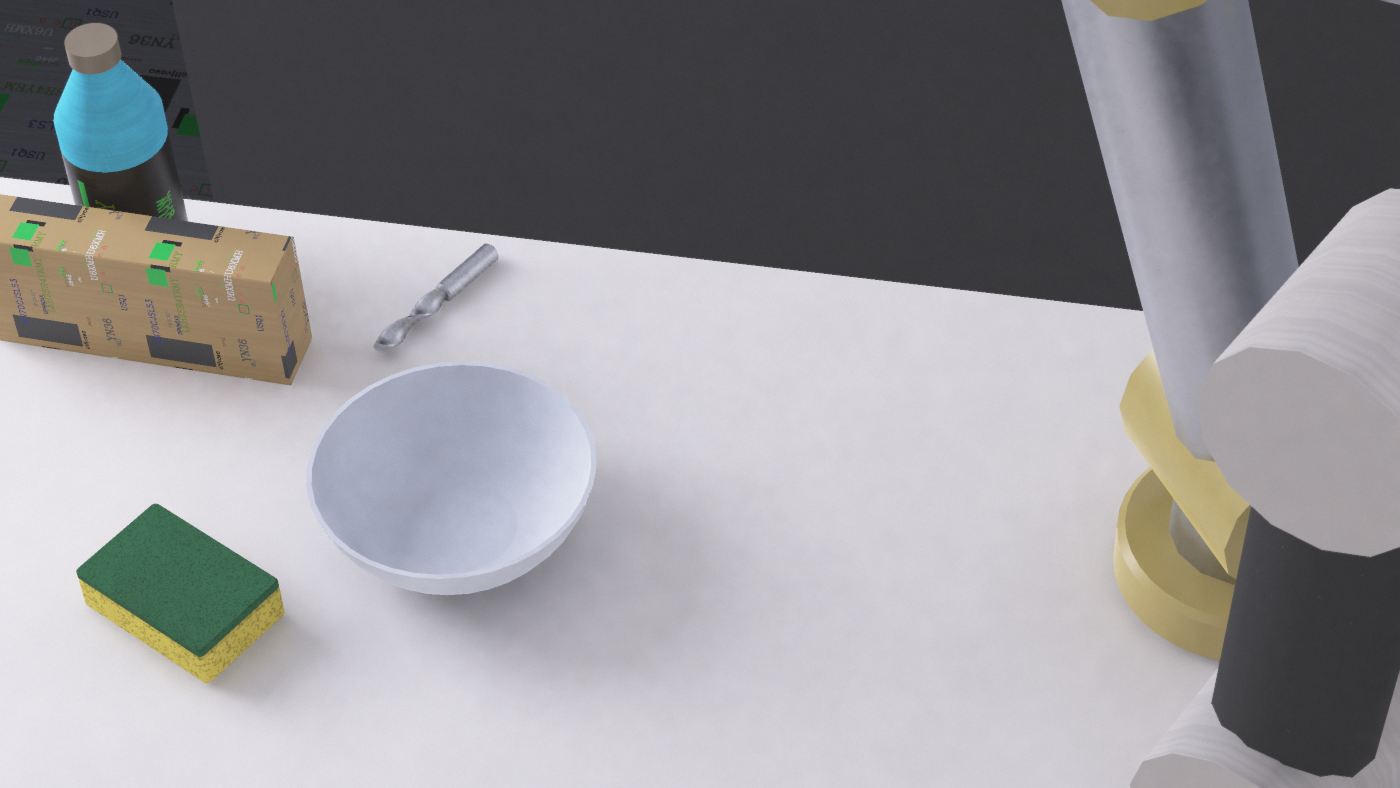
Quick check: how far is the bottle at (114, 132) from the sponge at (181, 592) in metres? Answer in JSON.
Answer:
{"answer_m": 0.28}
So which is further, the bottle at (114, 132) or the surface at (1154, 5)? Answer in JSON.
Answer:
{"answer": "bottle at (114, 132)"}
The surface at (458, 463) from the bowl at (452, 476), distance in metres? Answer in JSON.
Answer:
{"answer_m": 0.01}
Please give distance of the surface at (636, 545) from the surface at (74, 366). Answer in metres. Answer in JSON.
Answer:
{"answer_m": 0.37}
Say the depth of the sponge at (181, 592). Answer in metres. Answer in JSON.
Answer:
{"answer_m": 1.54}
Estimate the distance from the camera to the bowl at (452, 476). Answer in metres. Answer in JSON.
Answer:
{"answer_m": 1.62}
